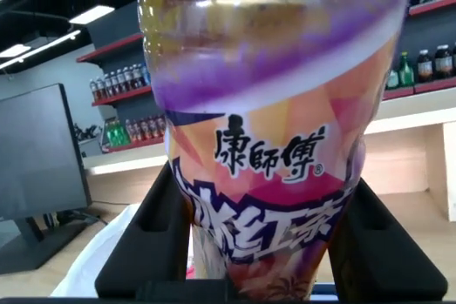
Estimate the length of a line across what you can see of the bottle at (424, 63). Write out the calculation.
Actual span ≈ 17.6 cm
Endpoints: (423, 49), (426, 81)
Apparent span = √((426 − 423)² + (81 − 49)²) = 32 px
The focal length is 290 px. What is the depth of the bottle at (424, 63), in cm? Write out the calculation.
Depth = focal length × actual span / apparent span = 290 × 17.6 / 32 = 159.5 cm
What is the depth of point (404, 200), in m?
0.492
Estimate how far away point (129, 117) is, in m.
2.394
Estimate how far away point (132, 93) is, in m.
2.182
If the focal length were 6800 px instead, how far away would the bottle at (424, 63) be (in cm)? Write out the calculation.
Depth = focal length × actual span / apparent span = 6800 × 17.6 / 32 = 3740.0 cm
